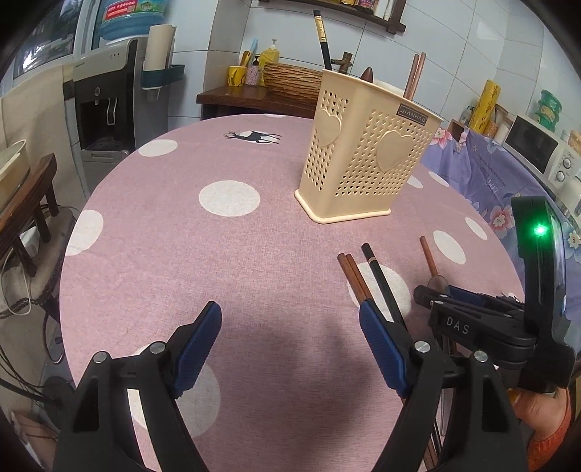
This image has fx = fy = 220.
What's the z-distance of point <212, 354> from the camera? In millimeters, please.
~129 millimeters
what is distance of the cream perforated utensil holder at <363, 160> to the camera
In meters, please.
~0.195 meters
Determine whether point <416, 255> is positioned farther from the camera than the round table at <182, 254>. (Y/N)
Y
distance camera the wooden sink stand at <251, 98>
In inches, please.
~25.9 inches
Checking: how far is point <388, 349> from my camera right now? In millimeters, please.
~76 millimeters
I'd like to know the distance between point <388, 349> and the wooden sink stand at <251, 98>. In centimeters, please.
~82.2 centimeters
